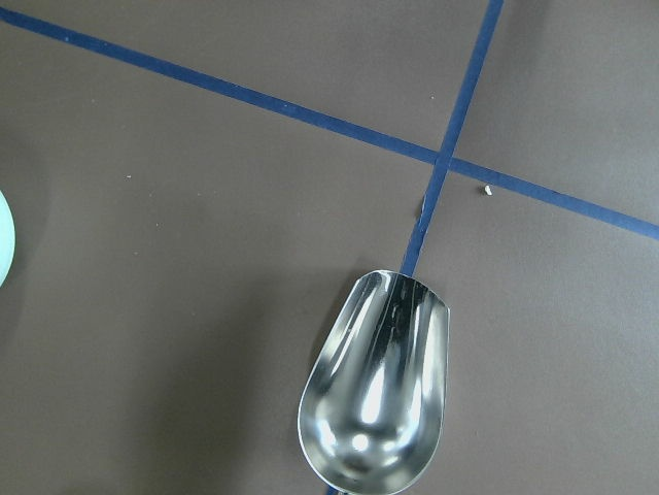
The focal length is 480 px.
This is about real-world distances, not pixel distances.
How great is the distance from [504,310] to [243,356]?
19.7 cm

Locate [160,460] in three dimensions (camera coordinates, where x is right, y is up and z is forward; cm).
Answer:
(-12.5, -15.8, 35.0)

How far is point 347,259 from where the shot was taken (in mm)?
352

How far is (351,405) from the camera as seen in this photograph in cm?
33.0

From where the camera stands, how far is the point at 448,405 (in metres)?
0.36

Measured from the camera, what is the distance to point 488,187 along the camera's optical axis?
1.163ft

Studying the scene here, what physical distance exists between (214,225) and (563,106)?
0.27 meters

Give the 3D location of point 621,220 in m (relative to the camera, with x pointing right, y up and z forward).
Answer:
(0.219, 0.019, 0.358)

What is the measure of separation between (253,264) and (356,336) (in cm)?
9.1

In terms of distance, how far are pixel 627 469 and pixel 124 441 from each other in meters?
0.38

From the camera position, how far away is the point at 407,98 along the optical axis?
351 millimetres

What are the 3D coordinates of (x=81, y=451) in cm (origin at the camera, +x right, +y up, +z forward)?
(-18.2, -15.0, 34.7)

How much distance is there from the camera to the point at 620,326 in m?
0.36

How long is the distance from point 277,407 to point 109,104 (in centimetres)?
25.2

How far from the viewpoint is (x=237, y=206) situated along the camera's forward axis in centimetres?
34.9

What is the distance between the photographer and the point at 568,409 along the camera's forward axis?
360 millimetres

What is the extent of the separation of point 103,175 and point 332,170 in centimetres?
16.6

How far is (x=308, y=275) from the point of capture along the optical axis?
35.2cm
